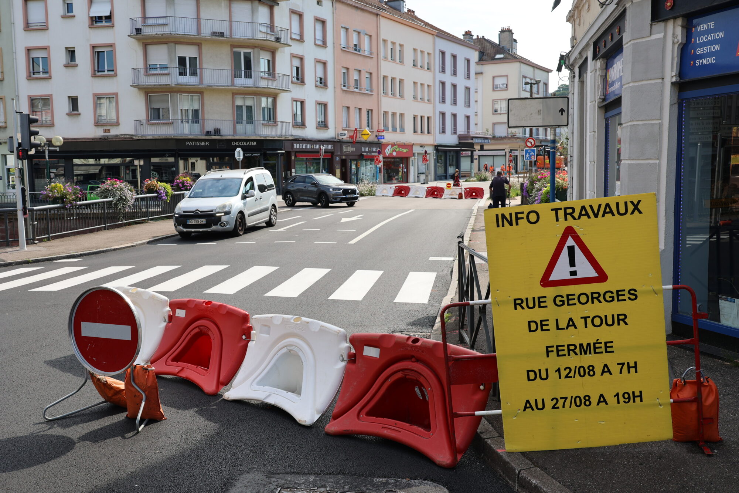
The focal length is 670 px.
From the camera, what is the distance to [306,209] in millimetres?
32000

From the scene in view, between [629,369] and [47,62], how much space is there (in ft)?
151

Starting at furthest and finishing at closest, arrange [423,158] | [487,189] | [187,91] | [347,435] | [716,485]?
[423,158] → [487,189] → [187,91] → [347,435] → [716,485]

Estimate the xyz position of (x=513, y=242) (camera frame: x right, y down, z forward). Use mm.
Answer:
(893, -23, 4152)

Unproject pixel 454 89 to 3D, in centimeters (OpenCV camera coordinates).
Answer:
(884, -1633, 6994)

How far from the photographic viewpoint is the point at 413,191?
4372cm

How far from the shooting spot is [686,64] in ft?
21.6

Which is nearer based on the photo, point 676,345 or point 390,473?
point 390,473

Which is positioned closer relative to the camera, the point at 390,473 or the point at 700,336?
the point at 390,473

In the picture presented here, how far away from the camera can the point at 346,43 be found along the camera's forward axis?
171 feet

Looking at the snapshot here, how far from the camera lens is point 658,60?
6.80 m

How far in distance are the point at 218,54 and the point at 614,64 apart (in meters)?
36.9

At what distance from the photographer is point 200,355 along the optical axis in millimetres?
6508

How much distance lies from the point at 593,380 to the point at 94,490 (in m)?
3.15

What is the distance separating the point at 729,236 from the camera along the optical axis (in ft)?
21.2

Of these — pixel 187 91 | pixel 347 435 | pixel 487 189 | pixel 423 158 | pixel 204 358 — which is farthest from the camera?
pixel 423 158

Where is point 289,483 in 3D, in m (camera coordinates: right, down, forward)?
(-0.50, 1.49, 4.22)

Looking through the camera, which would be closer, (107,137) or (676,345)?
(676,345)

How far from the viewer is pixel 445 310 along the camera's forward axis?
4309 millimetres

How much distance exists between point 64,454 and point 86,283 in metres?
8.23

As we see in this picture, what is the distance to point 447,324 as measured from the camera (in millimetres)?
8273

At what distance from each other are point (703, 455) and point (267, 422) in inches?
123

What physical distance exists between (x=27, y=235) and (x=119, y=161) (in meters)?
25.3
